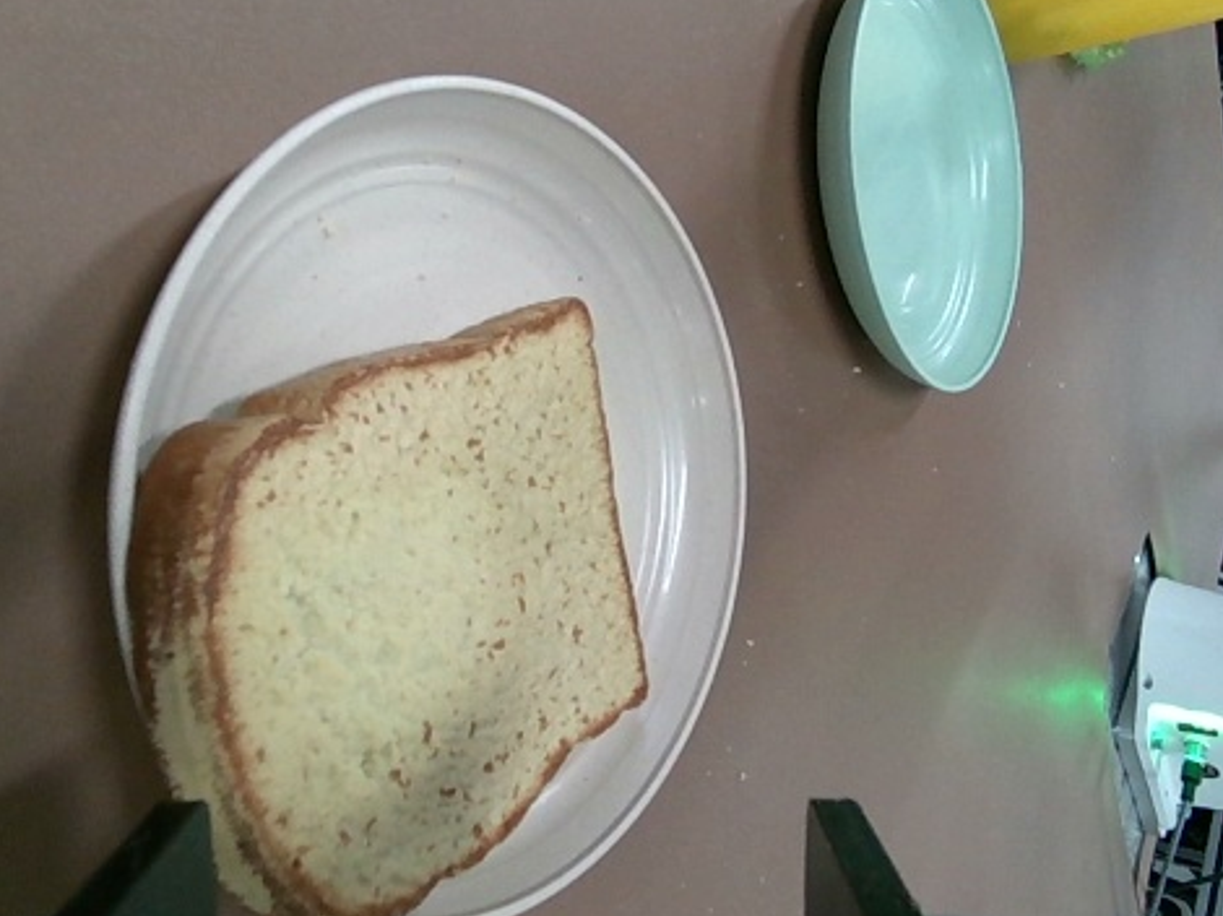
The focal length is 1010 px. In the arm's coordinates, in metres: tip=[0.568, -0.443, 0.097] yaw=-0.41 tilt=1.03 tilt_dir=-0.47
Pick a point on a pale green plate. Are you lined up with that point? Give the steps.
Pale green plate: pixel (917, 123)
Where the gripper would land if lowered vertically: (333, 767)
Error right in the image ≈ 0.379 m
Error up in the image ≈ 0.164 m
Image right, in the arm's axes = (cos(yaw), sin(yaw)) = (cos(-0.41), sin(-0.41)) = (0.917, -0.399)
Image up, in the arm's axes = (-sin(yaw), cos(yaw)) = (0.399, 0.917)
Move = error right × image right + error up × image up = 0.379 × (0.917, -0.399) + 0.164 × (0.399, 0.917) = (0.413, -0.001) m
Target = tip + move = (0.568, -0.443) + (0.413, -0.001) = (0.981, -0.444) m
Length of the move = √(0.413² + (-0.001)²) = 0.413 m
Lined up (within 0.02 m)? 0.413 ≥ 0.02, so no
